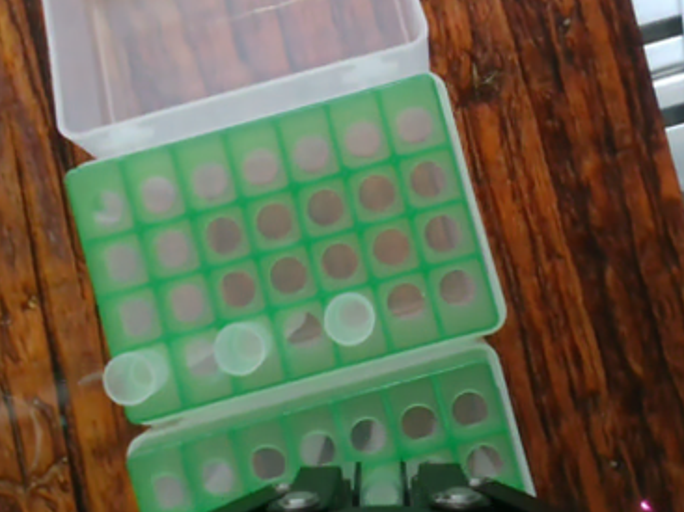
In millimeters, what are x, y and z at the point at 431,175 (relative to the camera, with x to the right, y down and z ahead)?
(28, -25, 259)

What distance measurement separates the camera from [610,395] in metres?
0.394

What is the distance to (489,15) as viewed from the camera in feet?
1.274

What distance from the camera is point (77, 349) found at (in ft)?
1.361

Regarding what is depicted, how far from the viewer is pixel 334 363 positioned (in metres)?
0.260

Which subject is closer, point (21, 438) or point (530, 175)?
point (530, 175)

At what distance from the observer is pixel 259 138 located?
0.863ft

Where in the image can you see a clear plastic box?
(232, 30)

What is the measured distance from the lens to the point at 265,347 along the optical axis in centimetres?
25.8

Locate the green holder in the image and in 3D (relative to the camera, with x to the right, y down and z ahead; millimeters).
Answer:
[409,140], at (21, -36, 259)

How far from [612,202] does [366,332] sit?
0.621 feet

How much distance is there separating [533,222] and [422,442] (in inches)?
6.39

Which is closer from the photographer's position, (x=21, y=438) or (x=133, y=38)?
(x=133, y=38)

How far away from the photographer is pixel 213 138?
26.5 centimetres

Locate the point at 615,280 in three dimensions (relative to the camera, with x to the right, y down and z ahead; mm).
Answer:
(129, 11, 391)

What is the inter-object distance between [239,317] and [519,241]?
0.575ft

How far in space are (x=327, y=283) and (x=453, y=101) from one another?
0.541 feet

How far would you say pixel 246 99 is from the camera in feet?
0.923

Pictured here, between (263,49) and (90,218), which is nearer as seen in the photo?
(90,218)
